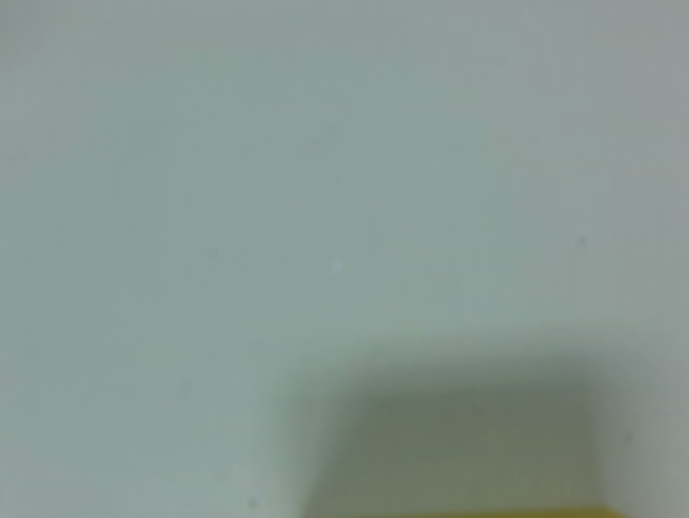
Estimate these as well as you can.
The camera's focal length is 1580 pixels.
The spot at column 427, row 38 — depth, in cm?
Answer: 25.5 cm
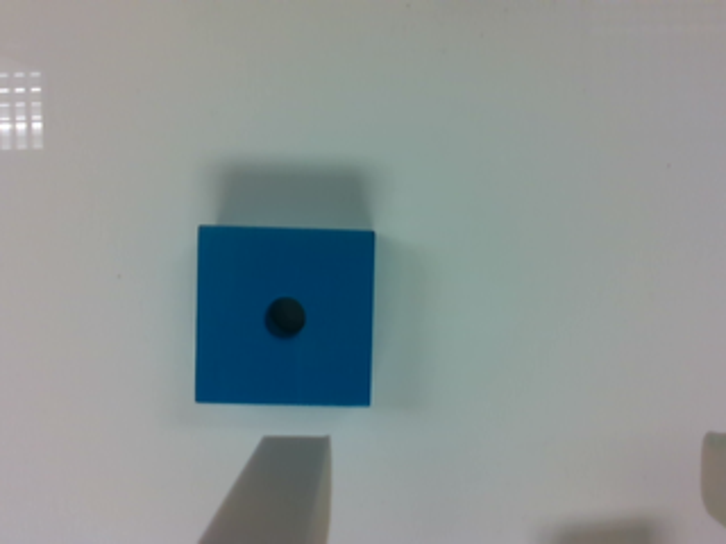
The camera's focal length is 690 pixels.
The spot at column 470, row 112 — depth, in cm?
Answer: 29.5 cm
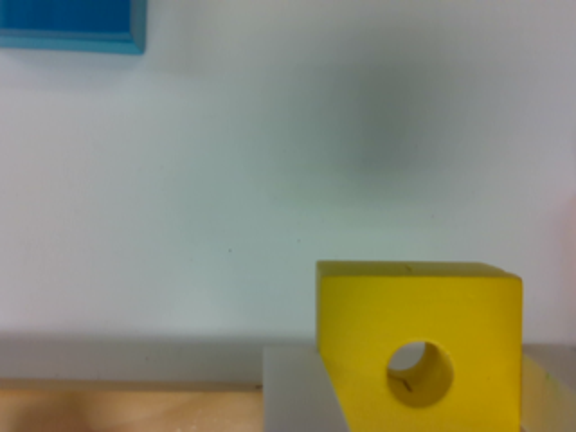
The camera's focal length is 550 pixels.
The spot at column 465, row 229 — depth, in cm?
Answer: 25.0 cm
